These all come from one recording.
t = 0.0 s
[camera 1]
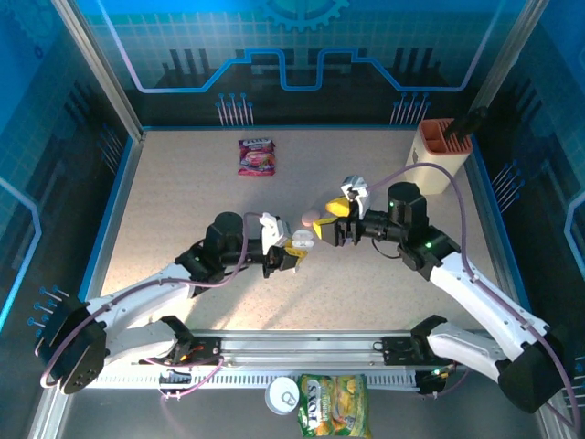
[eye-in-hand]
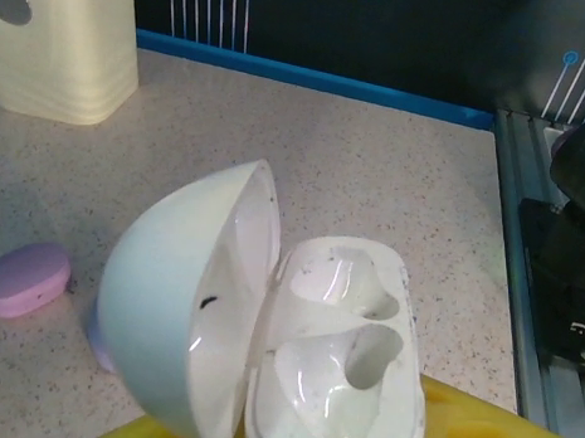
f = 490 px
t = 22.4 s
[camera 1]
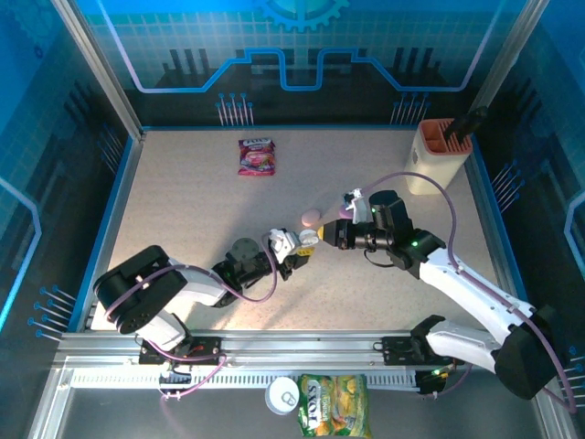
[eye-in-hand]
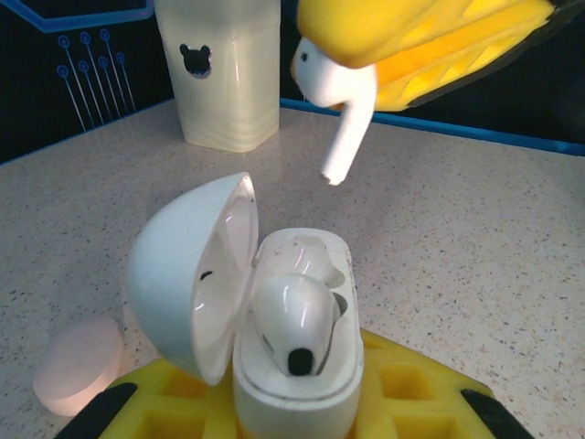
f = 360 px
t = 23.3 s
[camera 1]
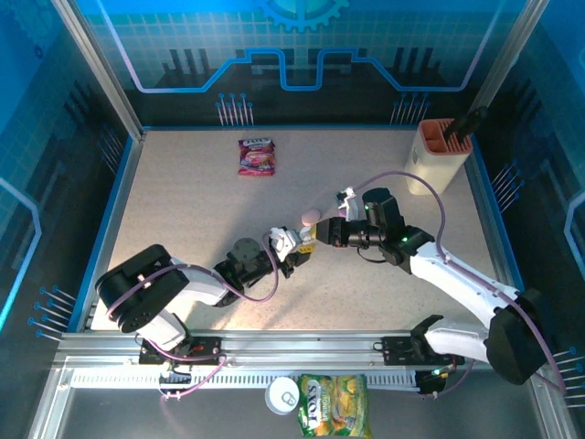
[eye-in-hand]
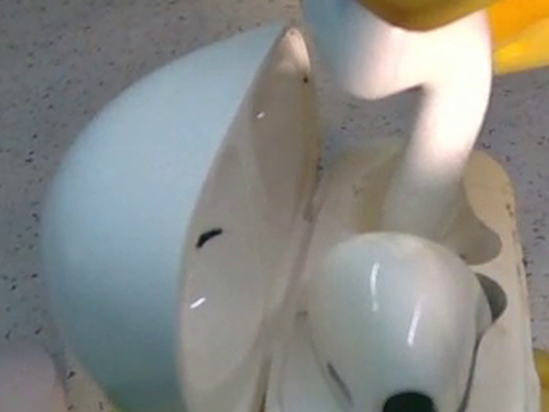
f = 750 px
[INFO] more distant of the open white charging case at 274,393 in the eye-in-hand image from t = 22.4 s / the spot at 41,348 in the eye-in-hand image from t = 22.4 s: the spot at 41,348 in the eye-in-hand image from t = 22.4 s
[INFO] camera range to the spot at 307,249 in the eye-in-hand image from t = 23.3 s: 70mm
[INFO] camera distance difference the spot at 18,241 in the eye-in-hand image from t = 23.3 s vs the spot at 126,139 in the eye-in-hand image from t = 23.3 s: 281mm
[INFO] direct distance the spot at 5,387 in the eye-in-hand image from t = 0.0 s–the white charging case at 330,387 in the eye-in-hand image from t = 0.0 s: 312mm
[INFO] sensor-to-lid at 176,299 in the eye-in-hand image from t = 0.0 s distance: 49mm
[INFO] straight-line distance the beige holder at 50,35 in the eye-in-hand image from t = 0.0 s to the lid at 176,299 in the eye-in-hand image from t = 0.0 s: 485mm
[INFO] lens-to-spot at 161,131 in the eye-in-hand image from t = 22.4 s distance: 567mm
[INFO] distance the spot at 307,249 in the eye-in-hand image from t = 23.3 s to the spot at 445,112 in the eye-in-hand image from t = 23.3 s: 18mm
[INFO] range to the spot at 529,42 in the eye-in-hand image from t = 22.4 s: 98mm
